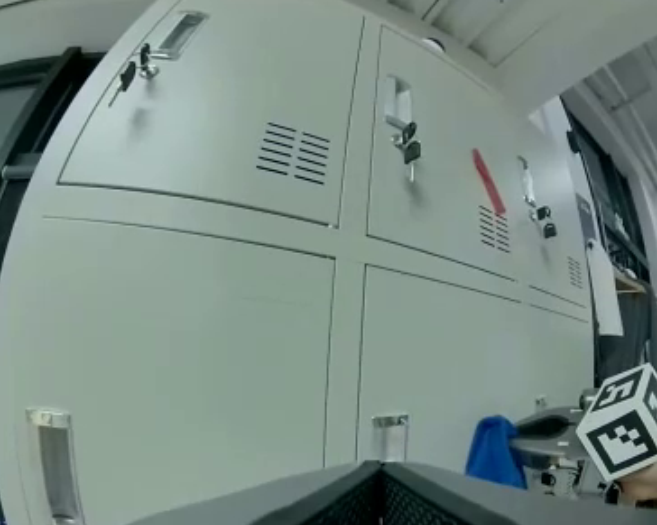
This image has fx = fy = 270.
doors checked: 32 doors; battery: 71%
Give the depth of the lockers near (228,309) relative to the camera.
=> 21.0 centimeters
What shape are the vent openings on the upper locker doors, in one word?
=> Slots
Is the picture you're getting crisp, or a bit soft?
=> It's a bit soft, without much fine detail.
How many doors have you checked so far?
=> 32 doors
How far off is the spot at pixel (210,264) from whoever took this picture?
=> 21.6 centimeters
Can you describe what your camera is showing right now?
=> I see a bank of pale lockers with keys hanging from the upper doors, a red strip on one door, and a blue item next to a gripper with a black-and-white marker cube at the lower right.
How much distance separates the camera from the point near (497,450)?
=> 22.8 centimeters
